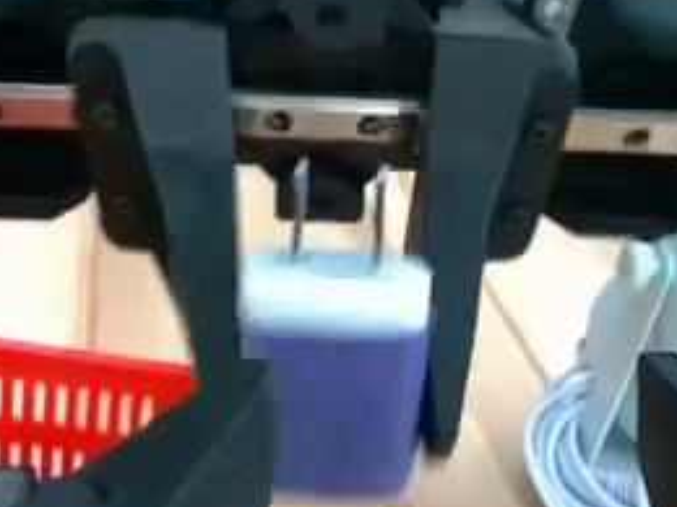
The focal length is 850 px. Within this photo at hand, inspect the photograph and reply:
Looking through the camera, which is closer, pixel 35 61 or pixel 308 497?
pixel 308 497

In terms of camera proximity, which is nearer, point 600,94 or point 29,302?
point 600,94

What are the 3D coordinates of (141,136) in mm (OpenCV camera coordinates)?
(-35, -21, 154)

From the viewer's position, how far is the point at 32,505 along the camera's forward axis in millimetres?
70

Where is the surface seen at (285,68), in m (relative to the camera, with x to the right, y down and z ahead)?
(-0.011, -0.039, 0.180)

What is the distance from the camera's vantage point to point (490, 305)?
46.5 cm

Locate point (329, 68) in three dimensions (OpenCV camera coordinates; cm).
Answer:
(-0.2, -3.9, 18.0)

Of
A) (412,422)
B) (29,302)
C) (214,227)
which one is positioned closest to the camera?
(412,422)

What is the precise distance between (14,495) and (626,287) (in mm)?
208

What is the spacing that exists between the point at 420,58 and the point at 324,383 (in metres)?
0.084

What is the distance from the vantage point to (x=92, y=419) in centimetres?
29.8

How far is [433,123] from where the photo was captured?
15.9cm

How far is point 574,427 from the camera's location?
0.334 metres

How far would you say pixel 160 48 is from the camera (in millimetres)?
156

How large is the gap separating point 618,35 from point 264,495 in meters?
0.119

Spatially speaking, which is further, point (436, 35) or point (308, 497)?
point (436, 35)

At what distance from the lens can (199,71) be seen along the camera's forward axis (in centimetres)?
15.6

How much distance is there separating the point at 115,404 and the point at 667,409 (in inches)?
9.26

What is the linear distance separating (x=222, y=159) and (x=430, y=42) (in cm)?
5.3

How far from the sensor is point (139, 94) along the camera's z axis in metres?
0.155

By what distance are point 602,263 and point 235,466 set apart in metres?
0.475

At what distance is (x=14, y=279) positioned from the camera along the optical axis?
1.352 feet

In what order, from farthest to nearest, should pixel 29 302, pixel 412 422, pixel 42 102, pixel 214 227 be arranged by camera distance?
pixel 29 302 → pixel 42 102 → pixel 214 227 → pixel 412 422
